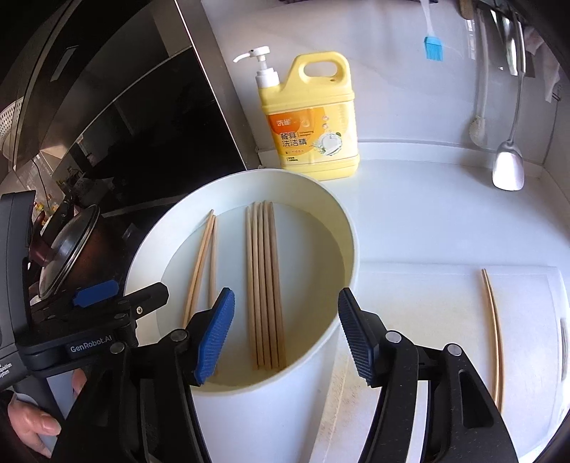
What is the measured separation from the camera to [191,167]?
0.396 metres

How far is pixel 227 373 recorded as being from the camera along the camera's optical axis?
192mm

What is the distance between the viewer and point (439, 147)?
0.321m

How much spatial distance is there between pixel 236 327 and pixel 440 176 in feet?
1.358

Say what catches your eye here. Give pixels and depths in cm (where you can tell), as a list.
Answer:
- ladle (507, 167)
- yellow dish soap bottle (313, 118): 27.7 cm
- dark lidded pot (67, 246)
- white round basin (351, 228): 19.7 cm
- white cutting board (427, 306): 19.3 cm

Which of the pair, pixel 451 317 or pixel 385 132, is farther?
pixel 385 132

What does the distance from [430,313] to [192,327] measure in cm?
22.3

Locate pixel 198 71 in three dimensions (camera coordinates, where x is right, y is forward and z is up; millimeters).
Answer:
(-133, 234, 259)

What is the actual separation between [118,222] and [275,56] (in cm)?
60.8

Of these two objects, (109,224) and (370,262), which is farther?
(109,224)

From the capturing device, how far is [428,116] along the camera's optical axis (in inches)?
11.49

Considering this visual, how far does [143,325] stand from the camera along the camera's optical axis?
0.714 feet

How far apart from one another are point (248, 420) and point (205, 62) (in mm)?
471

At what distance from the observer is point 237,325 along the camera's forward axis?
0.737 feet

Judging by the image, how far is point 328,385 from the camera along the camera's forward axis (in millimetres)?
179

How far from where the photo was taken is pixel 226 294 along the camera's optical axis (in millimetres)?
109

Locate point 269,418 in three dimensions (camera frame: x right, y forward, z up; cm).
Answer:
(-1.7, 17.0, -17.8)

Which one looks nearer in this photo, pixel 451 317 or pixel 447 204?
pixel 451 317
